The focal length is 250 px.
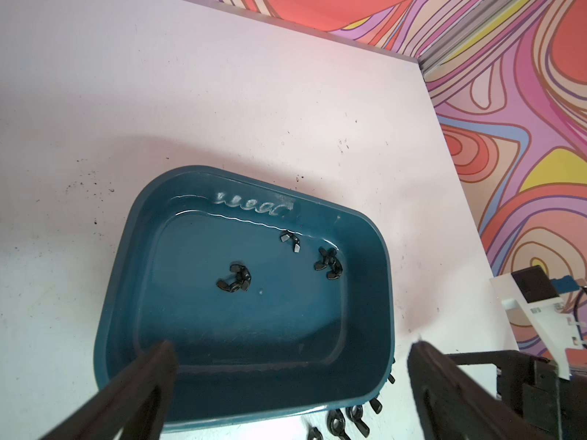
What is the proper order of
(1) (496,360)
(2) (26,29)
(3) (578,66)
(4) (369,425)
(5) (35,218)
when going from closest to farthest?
(5) (35,218) → (2) (26,29) → (1) (496,360) → (4) (369,425) → (3) (578,66)

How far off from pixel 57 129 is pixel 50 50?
0.240ft

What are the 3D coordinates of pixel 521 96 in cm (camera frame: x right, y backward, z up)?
(45.0, -48.7, 23.0)

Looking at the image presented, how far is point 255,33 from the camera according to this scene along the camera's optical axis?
1.131 feet

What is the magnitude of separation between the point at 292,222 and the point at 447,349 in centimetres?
31.6

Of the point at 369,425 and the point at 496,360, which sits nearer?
the point at 496,360

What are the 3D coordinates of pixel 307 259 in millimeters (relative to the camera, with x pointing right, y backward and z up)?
(16, -293, -43)

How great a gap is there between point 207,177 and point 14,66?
0.184 m

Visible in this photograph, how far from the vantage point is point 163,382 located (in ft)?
0.301

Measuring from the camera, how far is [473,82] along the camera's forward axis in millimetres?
546

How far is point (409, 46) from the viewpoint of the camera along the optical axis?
548 millimetres

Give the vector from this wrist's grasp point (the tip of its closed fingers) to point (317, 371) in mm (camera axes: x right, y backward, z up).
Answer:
(26, -161, -98)

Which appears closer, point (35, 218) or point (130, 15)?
point (35, 218)

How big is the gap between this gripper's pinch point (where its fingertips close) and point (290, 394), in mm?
132

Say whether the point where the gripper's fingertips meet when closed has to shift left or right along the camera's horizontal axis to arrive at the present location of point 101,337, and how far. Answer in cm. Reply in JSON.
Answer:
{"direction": "left", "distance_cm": 10.7}

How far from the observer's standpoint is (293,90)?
353 mm

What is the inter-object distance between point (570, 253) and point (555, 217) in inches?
2.63

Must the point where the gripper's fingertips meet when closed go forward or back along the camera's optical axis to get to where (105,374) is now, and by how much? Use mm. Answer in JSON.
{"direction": "forward", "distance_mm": 40}

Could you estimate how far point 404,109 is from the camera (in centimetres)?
49.1

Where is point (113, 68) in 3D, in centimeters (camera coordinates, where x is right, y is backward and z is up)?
(-17.8, -23.8, 14.0)

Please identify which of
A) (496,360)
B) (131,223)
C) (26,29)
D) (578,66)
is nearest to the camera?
(131,223)

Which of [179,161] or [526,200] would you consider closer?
[179,161]

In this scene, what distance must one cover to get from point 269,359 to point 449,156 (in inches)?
20.91

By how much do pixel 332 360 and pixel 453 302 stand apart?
268mm

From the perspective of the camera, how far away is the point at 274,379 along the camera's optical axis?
225 mm

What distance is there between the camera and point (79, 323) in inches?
7.23

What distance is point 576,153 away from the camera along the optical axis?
43.9cm
